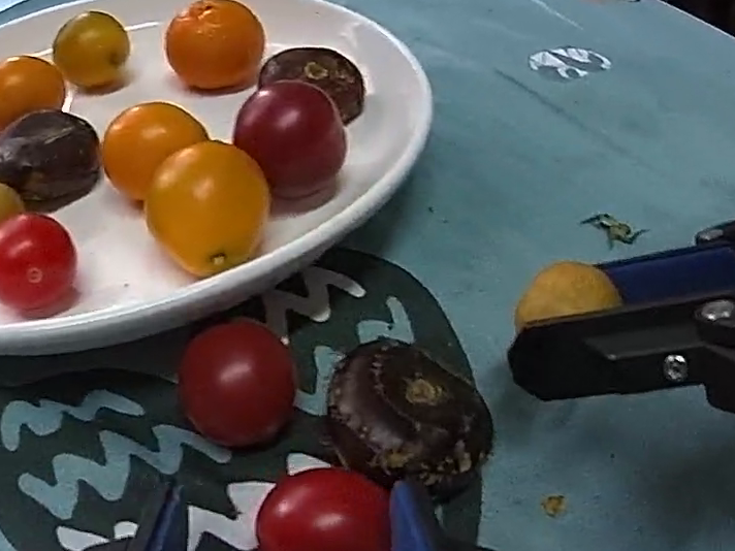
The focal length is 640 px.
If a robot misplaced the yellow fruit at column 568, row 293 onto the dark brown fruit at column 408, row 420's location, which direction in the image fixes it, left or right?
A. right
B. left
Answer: A
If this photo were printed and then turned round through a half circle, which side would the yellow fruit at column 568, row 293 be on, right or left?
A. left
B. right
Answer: A
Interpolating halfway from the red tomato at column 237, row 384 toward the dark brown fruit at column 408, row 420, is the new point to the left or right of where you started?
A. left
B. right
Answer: B
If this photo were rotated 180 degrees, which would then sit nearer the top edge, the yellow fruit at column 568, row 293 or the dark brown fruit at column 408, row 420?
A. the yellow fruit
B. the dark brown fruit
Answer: B
